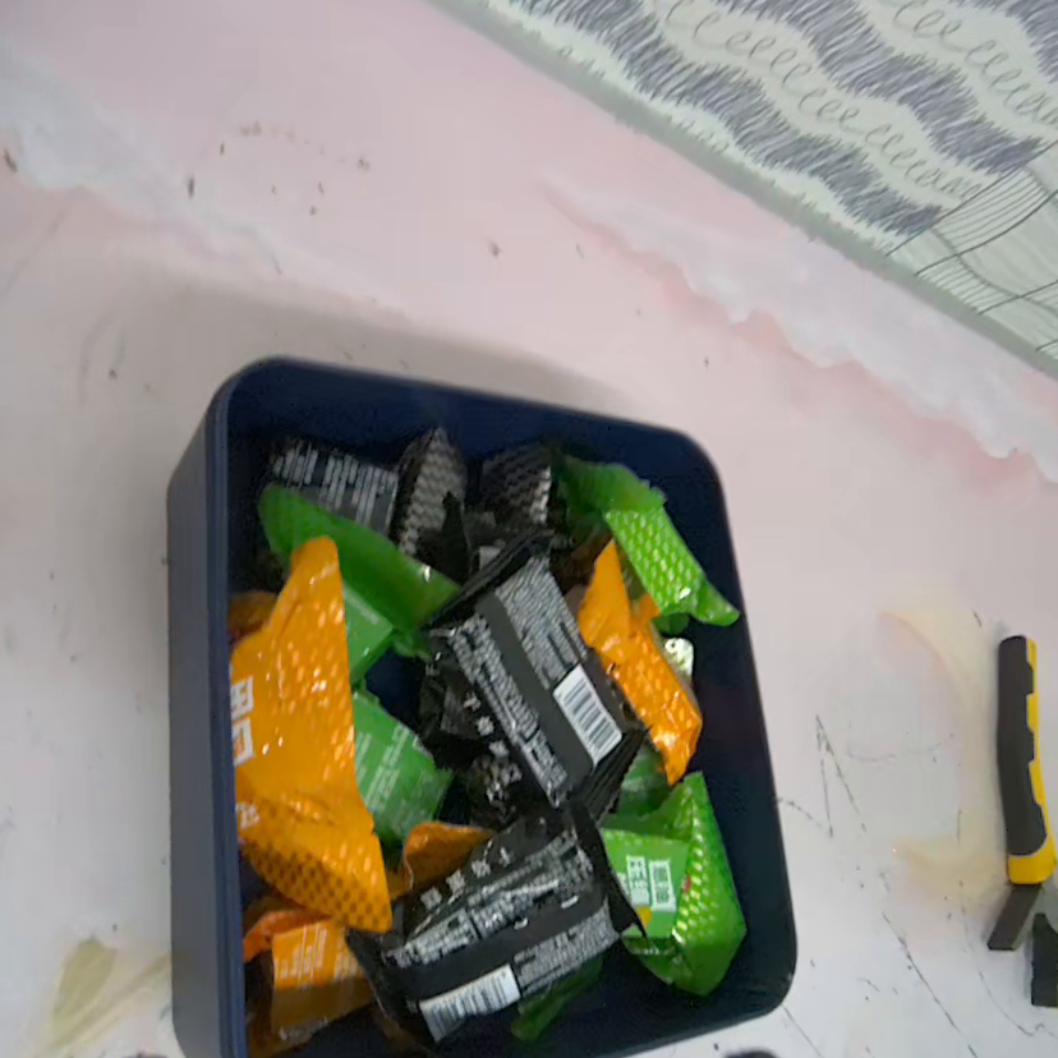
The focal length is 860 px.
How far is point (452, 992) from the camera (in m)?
0.234
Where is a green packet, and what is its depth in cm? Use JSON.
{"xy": [611, 498], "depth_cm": 28.9}
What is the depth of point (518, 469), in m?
0.296
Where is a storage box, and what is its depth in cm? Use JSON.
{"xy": [304, 392], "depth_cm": 25.3}
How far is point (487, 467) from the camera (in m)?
0.308
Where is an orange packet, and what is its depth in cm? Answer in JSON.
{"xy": [620, 631], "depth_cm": 27.5}
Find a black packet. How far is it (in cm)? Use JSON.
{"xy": [501, 636], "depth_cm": 24.8}
